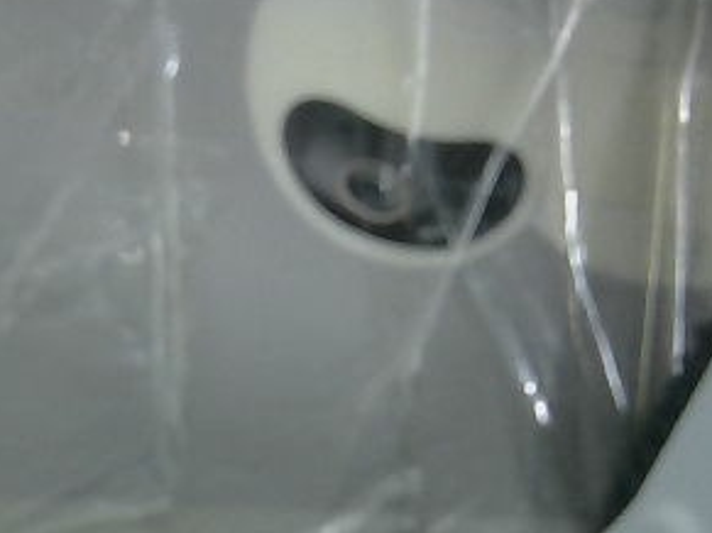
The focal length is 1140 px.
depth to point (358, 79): 16 centimetres
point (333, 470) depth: 15 centimetres
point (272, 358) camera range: 14 centimetres
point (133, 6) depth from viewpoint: 15 centimetres
